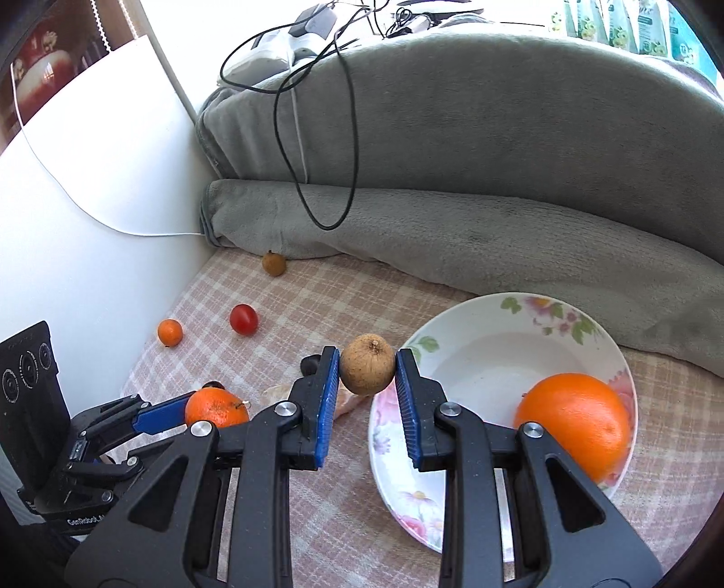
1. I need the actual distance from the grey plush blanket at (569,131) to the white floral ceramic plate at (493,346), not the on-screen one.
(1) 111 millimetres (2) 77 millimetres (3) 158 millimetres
3
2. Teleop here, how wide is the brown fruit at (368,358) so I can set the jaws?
23 millimetres.
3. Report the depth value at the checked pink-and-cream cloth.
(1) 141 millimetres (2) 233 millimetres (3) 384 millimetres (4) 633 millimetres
1
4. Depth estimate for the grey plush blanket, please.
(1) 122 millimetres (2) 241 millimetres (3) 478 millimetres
1
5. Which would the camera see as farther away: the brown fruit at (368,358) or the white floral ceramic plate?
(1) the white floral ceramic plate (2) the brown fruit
1
